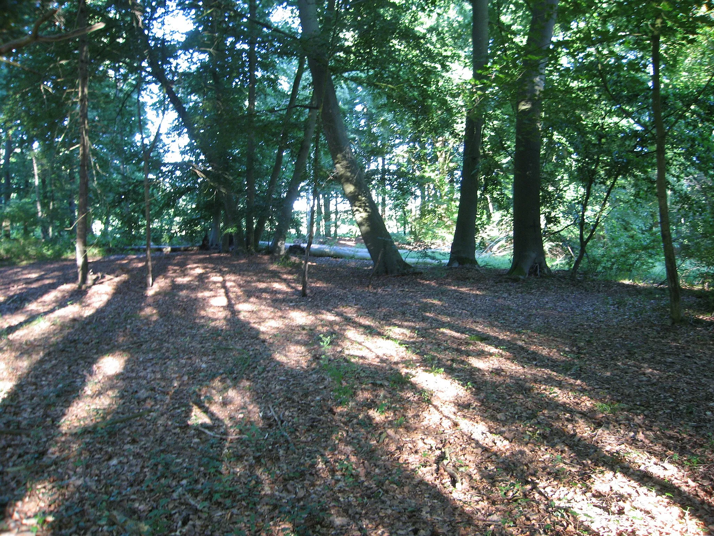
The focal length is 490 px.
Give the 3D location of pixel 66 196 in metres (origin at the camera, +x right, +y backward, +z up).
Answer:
(-13.12, -21.98, 3.20)

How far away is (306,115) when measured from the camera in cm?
1529

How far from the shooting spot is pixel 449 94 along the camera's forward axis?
11.3 metres

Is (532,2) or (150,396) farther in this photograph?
(532,2)

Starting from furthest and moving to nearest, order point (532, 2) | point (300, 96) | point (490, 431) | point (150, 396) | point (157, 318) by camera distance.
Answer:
point (300, 96) > point (157, 318) > point (532, 2) > point (150, 396) > point (490, 431)

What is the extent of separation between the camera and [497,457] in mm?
4117

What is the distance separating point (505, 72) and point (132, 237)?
36.9 feet

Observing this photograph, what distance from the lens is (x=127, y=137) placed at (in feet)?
57.5

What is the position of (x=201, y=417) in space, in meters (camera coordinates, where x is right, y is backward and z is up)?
(-1.58, -4.95, -1.52)

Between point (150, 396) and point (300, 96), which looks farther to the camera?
point (300, 96)

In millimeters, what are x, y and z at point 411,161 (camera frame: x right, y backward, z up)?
(2137, -19094, 4158)

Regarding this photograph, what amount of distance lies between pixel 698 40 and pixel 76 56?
1227 centimetres

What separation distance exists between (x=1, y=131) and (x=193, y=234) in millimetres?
10683

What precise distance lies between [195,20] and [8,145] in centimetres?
1766

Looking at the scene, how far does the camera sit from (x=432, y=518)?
3496mm

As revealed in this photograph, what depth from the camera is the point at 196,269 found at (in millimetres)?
12055

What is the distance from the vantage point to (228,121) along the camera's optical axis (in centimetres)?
1070

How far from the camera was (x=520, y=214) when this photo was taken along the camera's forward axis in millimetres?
11031

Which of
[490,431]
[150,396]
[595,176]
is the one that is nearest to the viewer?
[490,431]

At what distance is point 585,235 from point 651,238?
2.22 meters

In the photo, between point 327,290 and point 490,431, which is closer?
point 490,431

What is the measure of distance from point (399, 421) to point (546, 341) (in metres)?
3.00

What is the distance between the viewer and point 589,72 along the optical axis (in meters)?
7.04
